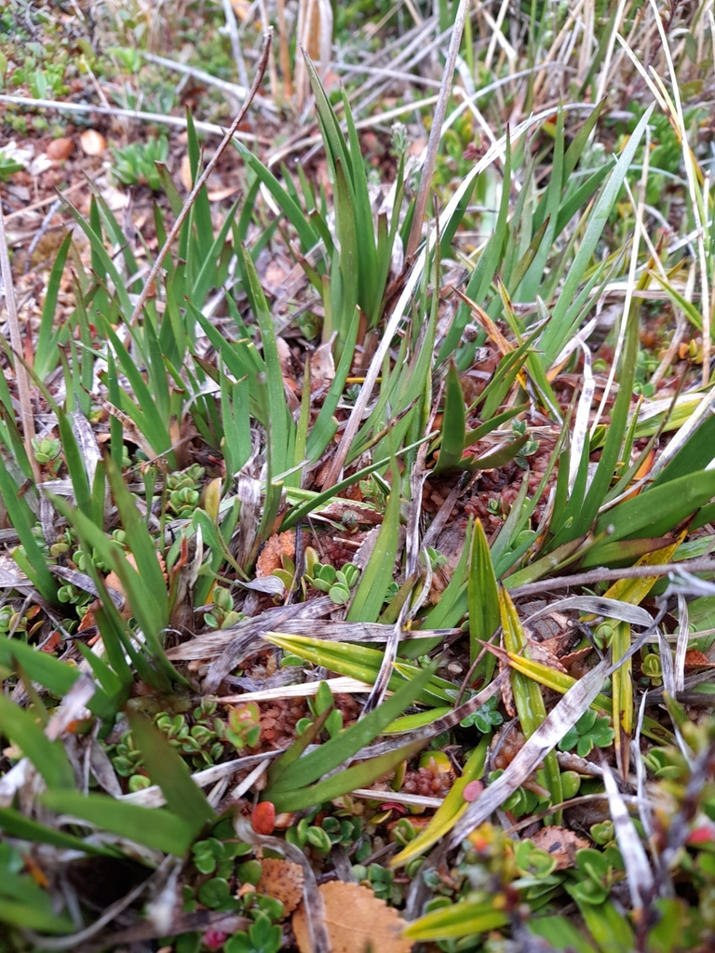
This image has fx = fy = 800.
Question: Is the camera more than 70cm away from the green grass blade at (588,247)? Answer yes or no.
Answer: No.

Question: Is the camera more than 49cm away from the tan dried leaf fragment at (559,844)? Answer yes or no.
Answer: No.

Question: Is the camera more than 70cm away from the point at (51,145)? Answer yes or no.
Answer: No.

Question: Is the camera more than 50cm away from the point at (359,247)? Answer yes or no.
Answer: No.

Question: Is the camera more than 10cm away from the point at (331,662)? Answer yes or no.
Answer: Yes.

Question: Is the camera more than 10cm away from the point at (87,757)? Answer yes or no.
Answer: Yes.

